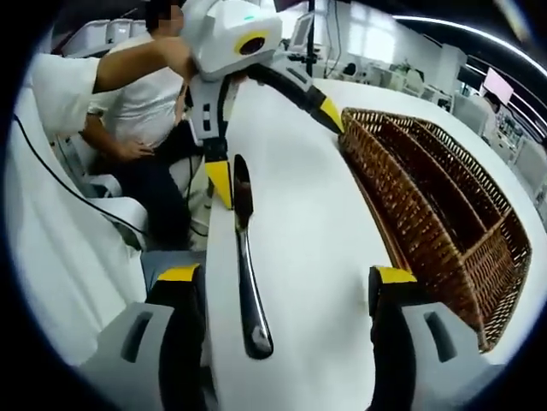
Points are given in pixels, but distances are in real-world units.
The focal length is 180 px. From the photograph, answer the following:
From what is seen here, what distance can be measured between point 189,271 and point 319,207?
5.33 inches

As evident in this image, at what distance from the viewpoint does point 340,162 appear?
245 millimetres

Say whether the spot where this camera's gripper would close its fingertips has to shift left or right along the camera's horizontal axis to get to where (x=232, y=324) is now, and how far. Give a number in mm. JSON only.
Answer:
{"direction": "left", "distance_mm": 46}

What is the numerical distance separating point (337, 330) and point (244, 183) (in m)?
0.17

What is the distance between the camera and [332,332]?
0.319 feet

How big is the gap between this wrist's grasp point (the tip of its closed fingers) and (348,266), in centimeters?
4.6

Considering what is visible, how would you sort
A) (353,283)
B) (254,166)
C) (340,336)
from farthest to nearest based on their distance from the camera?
(254,166) > (353,283) > (340,336)

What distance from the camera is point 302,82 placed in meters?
0.17

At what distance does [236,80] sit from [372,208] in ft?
0.66

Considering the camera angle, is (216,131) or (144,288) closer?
(216,131)

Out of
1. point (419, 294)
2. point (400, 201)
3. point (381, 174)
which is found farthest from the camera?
point (381, 174)

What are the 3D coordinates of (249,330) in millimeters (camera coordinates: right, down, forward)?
(-22, 94, 97)

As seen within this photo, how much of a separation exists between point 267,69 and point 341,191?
0.16m

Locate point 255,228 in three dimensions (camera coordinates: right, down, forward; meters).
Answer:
(-0.024, 0.031, 0.162)

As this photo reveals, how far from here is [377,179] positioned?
0.608 feet

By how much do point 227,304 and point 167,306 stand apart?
0.194 ft

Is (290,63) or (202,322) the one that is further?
(290,63)

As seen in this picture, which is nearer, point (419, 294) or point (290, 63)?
point (419, 294)

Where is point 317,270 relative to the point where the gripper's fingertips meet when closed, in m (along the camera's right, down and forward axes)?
(0.018, 0.006, 0.007)

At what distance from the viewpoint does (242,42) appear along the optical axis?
0.10 meters

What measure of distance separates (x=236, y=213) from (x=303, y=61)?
0.92 metres

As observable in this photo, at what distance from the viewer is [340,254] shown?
14.5 centimetres

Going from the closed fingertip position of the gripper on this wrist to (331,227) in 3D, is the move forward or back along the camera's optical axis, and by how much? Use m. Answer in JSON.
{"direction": "forward", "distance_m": 0.038}

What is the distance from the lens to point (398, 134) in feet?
0.76

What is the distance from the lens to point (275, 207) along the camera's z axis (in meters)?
0.18

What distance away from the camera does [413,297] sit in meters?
0.06

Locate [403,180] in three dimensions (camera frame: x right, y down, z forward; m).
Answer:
(0.116, -0.013, 0.143)
